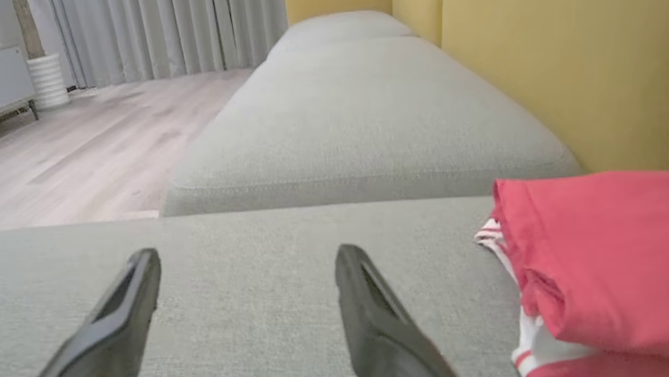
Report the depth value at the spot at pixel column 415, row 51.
1156 mm
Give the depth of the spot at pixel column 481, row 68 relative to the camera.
1054 mm
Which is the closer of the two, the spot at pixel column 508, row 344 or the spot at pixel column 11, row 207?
the spot at pixel column 508, row 344
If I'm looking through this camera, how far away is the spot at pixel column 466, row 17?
1190 mm
